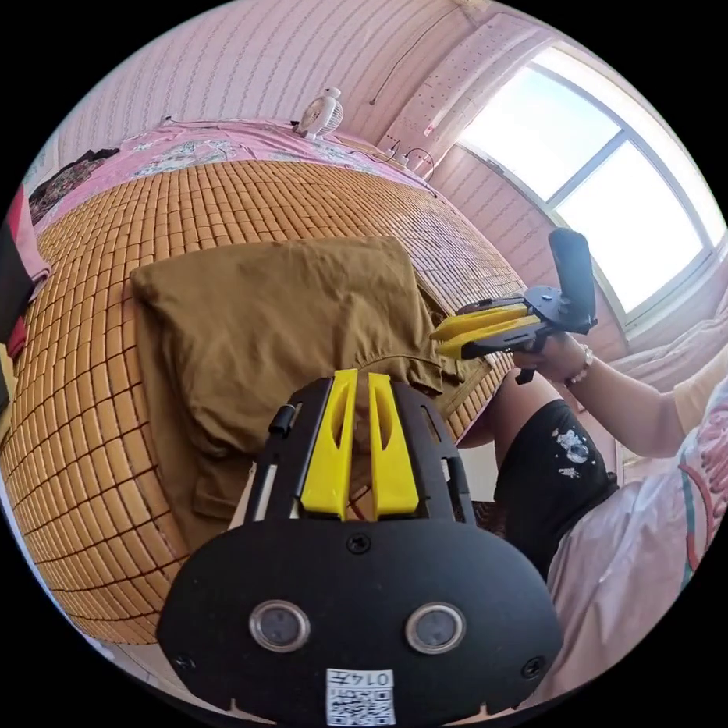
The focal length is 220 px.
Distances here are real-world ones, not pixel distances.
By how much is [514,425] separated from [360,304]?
345 mm

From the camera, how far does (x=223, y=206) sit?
271mm

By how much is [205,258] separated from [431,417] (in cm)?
29.8

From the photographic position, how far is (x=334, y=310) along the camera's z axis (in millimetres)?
261

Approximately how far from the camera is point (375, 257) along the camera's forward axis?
0.339 metres

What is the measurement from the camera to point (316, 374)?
8.45 inches

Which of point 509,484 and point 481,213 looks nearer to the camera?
point 509,484

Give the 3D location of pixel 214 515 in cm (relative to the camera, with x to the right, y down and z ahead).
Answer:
(-11.7, 11.7, 12.2)

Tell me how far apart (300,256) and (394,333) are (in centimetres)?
17.0

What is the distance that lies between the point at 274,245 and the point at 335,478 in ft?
1.017

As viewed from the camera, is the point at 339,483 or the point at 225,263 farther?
the point at 225,263

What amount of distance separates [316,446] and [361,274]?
28.7cm

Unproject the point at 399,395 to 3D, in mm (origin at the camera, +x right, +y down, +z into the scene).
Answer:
(17, 15, 102)

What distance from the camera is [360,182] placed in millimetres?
534

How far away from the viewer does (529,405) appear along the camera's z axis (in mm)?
335

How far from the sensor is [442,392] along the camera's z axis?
26.8cm

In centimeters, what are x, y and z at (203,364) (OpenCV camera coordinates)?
(-14.6, 0.0, 16.9)

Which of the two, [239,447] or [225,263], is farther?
[225,263]

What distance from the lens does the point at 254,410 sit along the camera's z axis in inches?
6.86

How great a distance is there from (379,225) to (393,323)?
285 millimetres

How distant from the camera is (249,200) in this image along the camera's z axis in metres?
0.303

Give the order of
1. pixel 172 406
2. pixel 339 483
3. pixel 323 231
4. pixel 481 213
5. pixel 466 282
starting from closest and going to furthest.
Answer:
pixel 339 483
pixel 172 406
pixel 323 231
pixel 466 282
pixel 481 213

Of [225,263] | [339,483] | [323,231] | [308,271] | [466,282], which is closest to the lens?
[339,483]
